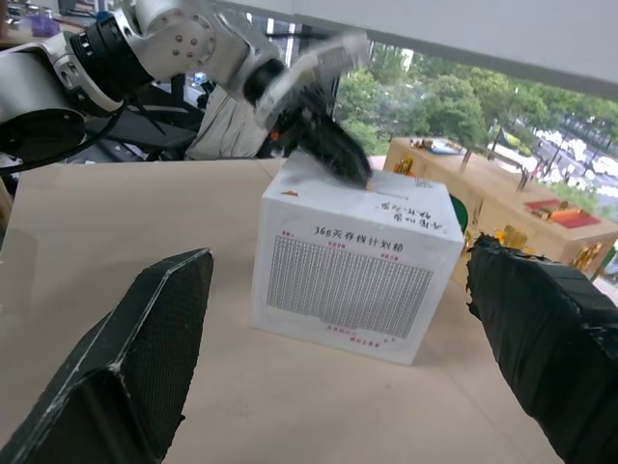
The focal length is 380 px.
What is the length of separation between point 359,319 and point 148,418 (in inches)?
11.57

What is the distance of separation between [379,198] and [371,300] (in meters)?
0.088

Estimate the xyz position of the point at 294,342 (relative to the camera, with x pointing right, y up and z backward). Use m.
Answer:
(-0.009, -0.107, -0.369)

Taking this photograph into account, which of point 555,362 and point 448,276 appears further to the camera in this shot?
point 448,276

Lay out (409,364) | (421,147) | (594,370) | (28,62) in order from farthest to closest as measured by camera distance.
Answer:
1. (421,147)
2. (409,364)
3. (28,62)
4. (594,370)

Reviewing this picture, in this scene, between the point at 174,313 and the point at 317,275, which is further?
the point at 317,275

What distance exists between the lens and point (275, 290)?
0.349 m

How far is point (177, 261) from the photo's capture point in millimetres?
83

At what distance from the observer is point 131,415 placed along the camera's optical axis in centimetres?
6.1

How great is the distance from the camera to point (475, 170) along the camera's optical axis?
48.5cm

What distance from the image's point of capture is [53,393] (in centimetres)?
5.5

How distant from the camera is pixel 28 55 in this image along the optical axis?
283 millimetres

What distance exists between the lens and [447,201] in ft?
1.143

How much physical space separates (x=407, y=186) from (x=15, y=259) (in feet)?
1.354

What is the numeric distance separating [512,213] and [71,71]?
438mm

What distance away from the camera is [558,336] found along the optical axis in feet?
0.221

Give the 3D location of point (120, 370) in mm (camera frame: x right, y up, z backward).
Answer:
(-28, -21, -57)

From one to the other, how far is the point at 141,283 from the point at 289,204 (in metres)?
0.235

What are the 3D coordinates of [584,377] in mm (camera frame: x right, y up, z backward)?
(47, -24, -63)

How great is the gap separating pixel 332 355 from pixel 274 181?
0.173 m

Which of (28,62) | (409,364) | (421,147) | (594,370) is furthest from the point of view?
(421,147)

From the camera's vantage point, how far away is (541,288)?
73 millimetres

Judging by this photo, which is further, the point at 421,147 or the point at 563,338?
the point at 421,147
